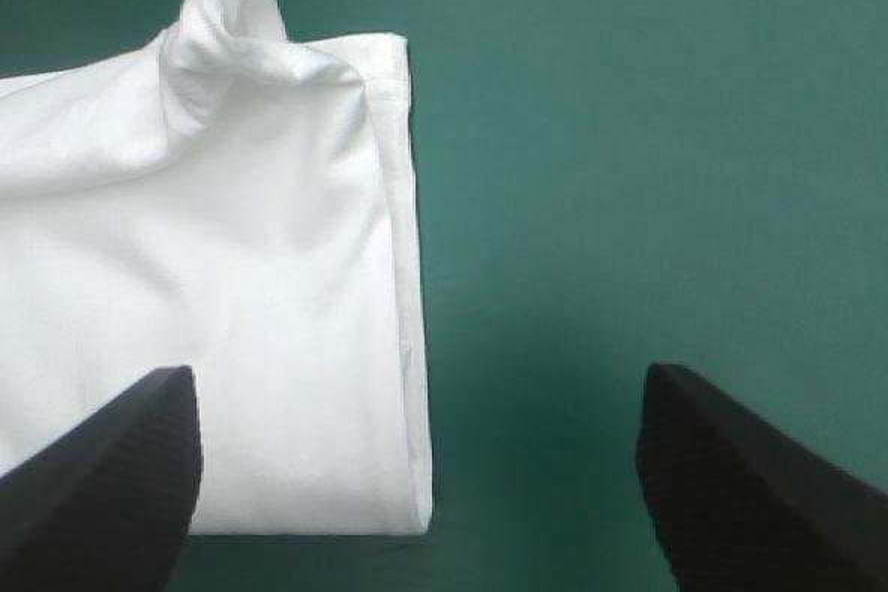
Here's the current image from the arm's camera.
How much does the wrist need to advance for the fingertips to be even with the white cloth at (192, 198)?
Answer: 12.1 cm.
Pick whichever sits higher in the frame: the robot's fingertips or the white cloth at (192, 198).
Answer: The white cloth at (192, 198).
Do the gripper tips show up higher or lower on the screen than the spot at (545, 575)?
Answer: Higher.
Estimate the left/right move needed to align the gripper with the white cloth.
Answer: 7.0 cm to the left.
